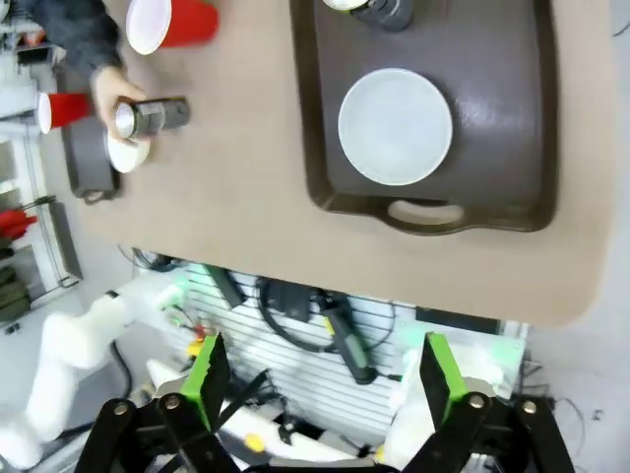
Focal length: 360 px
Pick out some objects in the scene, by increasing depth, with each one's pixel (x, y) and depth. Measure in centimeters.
- brown serving tray: [493, 61]; 29.5 cm
- red plastic cup: [151, 25]; 36.8 cm
- white bowl: [395, 127]; 37.0 cm
- white bowl: [124, 157]; 58.5 cm
- red plastic cup: [54, 110]; 60.0 cm
- dark gray tray: [92, 175]; 77.0 cm

